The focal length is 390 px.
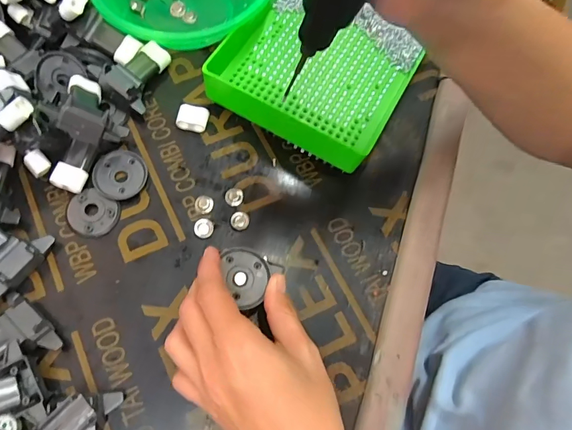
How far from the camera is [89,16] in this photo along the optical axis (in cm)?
33.2

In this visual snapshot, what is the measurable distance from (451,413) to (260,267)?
18.3cm

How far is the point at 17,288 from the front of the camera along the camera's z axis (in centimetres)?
26.2

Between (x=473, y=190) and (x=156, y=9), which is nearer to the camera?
(x=156, y=9)

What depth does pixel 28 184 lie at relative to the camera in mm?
293

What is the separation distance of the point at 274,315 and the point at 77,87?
0.23 metres

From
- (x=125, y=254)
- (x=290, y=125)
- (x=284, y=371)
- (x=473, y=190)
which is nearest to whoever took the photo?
(x=284, y=371)

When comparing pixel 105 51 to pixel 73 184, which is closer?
pixel 73 184

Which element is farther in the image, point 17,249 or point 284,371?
point 17,249

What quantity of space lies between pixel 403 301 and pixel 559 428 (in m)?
0.11

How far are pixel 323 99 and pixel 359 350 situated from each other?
210 mm

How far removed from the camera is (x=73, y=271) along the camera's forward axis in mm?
276

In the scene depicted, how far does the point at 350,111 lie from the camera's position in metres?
0.36

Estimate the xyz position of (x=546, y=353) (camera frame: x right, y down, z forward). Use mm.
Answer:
(147, 81, 245)

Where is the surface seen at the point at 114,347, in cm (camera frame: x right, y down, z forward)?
(-12.3, 9.5, 26.1)

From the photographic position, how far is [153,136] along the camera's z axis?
0.33 metres

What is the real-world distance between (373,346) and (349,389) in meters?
0.04

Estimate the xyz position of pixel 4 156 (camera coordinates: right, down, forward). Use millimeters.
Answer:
(-218, -45, 280)

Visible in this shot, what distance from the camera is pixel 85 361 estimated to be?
0.831ft

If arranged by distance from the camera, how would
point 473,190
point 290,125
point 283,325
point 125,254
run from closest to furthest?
point 283,325, point 125,254, point 290,125, point 473,190

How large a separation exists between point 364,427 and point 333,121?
237mm

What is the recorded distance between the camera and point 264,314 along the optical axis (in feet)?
0.85

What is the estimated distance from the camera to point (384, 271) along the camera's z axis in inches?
12.51
